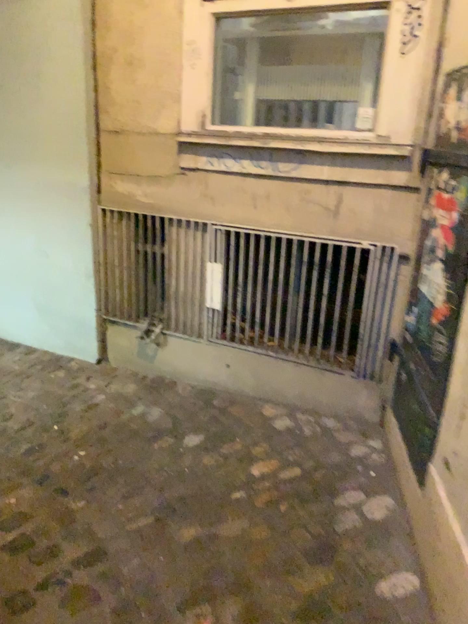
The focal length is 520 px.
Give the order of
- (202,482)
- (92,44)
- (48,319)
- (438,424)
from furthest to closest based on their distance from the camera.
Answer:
1. (48,319)
2. (92,44)
3. (202,482)
4. (438,424)

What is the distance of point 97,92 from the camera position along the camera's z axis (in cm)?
255

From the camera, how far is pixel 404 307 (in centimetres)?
195

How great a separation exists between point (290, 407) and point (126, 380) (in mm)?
908

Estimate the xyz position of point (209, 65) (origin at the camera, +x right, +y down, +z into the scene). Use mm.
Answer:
(-102, -1046, 2266)

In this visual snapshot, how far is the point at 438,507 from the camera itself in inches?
52.5

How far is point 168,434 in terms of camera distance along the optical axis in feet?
7.47

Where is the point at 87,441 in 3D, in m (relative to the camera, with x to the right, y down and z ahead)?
(-0.63, 0.59, 2.24)

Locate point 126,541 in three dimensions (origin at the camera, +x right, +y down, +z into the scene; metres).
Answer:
(-0.35, 0.77, 1.69)

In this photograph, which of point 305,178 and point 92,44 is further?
point 92,44

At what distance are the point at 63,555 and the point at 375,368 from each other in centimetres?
138

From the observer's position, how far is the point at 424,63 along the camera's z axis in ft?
6.00

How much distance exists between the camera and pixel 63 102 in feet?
8.57

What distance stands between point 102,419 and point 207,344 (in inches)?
24.4

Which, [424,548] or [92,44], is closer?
[424,548]

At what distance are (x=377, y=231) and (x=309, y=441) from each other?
91cm

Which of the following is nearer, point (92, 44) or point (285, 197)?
point (285, 197)

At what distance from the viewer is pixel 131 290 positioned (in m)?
2.81

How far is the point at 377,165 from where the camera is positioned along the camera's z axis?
2002 mm

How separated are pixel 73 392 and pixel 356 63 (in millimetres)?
2033

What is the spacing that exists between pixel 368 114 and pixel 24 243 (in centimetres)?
210

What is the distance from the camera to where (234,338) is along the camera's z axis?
257 cm

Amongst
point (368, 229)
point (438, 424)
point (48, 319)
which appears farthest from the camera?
point (48, 319)
